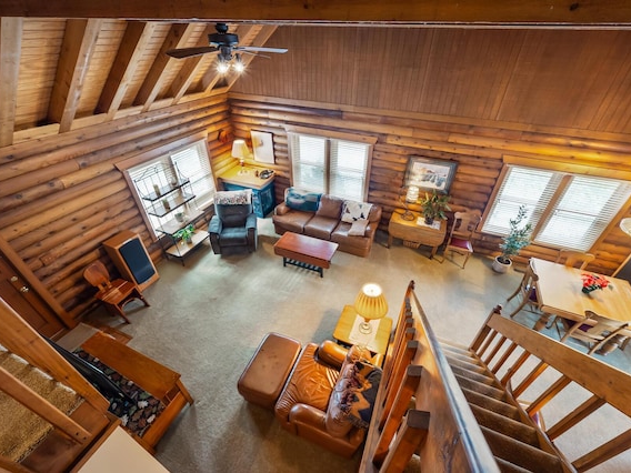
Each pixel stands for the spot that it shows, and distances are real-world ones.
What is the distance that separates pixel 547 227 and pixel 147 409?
649 cm

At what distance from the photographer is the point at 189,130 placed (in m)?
5.46

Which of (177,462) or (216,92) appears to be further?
(216,92)

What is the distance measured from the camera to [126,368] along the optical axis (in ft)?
10.0

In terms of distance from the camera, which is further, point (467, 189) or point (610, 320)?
point (467, 189)

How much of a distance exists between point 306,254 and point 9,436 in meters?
3.71

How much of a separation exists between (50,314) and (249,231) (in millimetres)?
3014

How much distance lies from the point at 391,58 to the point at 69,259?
5.67m

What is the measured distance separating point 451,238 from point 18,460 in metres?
5.59

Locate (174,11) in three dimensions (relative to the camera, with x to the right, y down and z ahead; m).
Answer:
(-0.98, -1.58, 1.95)

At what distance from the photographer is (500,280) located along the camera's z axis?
489 cm

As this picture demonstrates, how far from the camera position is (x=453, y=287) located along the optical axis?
4744 mm

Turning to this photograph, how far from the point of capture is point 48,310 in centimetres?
387

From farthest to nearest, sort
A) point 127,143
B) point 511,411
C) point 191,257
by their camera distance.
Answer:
point 191,257, point 127,143, point 511,411

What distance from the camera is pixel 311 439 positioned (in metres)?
2.72

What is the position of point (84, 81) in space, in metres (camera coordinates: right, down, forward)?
(-2.63, -1.77, 3.21)

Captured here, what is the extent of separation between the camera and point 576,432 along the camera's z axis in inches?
116

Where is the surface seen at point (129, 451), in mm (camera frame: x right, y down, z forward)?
(-1200, 1394, 1810)

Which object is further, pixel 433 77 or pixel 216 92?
pixel 216 92

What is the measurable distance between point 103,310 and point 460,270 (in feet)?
20.2

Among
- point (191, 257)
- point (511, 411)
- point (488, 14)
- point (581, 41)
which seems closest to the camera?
point (488, 14)

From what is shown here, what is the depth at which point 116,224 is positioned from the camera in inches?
177

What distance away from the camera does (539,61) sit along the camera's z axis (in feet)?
11.8
